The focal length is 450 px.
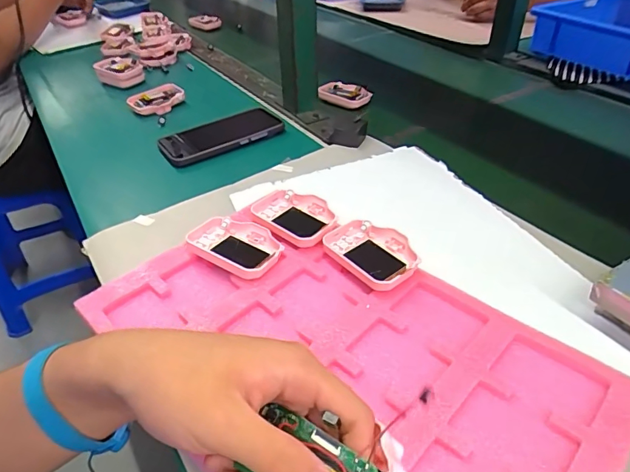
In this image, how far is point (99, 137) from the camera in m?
0.712

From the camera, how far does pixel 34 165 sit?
1.046 meters

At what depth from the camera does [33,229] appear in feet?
4.682

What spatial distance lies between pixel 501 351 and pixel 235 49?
0.904 metres

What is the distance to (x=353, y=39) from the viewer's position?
104.7 cm

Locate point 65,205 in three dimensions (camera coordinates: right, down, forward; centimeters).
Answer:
(-62.3, -7.5, 112.6)

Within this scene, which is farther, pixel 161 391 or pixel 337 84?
pixel 337 84

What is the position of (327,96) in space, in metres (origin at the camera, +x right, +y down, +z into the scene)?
(0.020, -0.225, 0.724)

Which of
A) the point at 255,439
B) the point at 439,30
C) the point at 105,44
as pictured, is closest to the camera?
the point at 255,439

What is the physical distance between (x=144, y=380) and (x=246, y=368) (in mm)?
51

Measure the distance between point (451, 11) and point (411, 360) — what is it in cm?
111.2

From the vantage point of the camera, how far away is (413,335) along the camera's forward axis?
1.139 ft

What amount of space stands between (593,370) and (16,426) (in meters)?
0.384

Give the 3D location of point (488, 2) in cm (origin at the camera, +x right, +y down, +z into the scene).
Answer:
(40.0, -53.9, 104.2)

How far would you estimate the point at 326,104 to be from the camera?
735mm

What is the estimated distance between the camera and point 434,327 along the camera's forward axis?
1.156 ft

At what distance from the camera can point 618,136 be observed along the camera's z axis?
0.689 m

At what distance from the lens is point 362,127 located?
59.4 centimetres

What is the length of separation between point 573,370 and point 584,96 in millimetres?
615

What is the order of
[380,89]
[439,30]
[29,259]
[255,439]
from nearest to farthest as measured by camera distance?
[255,439]
[380,89]
[439,30]
[29,259]

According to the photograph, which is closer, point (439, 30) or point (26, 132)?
point (26, 132)

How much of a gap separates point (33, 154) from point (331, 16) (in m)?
0.797

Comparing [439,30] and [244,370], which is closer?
[244,370]
